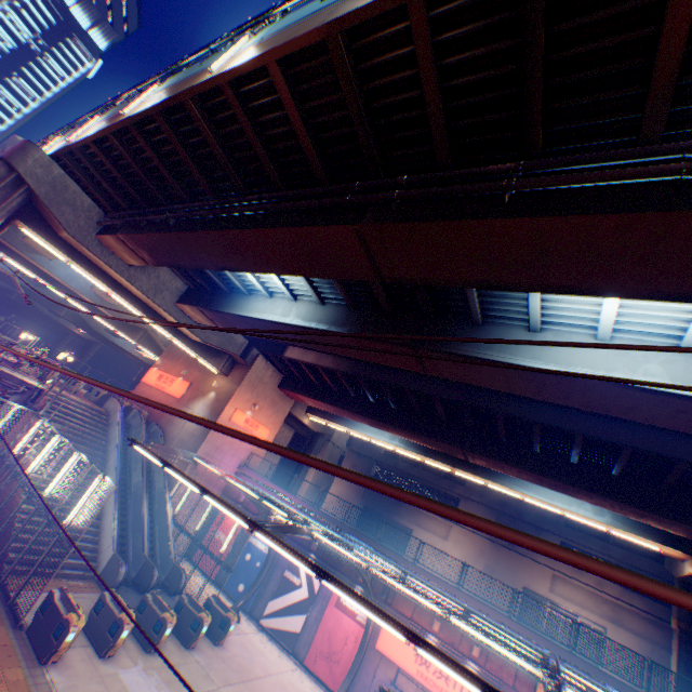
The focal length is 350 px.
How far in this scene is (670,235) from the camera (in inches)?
219

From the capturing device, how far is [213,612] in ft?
56.8

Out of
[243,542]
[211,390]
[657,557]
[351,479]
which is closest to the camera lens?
[351,479]

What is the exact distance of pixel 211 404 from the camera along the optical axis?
26.7 meters

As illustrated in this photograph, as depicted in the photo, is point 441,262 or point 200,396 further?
point 200,396

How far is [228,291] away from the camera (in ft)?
64.7

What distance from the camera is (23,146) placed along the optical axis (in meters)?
15.4

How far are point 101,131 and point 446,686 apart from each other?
2707 centimetres

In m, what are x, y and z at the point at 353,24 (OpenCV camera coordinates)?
(0.13, -5.94, 6.39)

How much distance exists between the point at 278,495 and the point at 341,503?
29.7 metres

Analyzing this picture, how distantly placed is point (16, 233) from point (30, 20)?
77.8 meters

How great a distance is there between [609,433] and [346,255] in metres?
14.3

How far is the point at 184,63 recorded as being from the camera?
12602 mm

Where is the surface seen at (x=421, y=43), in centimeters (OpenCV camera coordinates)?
(133, -537, 614)

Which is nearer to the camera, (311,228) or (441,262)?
(441,262)

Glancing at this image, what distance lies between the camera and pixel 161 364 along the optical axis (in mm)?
32656

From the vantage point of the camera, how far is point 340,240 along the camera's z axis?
370 inches

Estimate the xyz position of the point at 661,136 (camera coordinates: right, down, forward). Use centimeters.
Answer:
(537, -356, 589)

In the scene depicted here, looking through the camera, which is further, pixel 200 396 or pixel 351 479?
pixel 200 396

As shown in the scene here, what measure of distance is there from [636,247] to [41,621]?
19.5 m

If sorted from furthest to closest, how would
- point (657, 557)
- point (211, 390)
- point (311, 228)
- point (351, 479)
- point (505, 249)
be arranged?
point (657, 557) → point (211, 390) → point (311, 228) → point (505, 249) → point (351, 479)

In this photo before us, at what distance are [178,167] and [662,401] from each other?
17002 mm

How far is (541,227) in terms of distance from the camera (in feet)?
21.2
